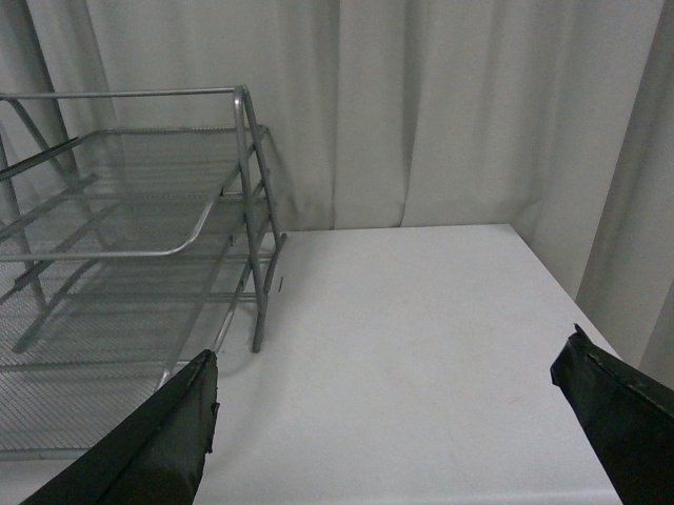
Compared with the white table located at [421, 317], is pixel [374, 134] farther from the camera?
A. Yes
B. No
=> A.
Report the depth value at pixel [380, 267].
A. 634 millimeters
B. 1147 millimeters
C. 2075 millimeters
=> A.
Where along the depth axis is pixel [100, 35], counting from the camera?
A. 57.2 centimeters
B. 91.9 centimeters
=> A.
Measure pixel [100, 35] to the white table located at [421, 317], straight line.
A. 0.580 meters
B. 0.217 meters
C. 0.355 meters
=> A.
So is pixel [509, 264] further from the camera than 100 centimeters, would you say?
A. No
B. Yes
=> A.
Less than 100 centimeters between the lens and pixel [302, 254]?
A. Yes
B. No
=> A.
